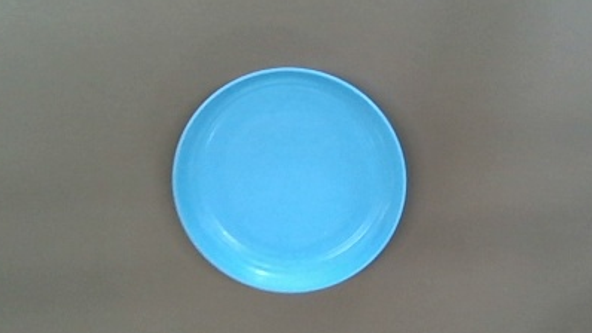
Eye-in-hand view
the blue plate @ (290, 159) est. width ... 198mm
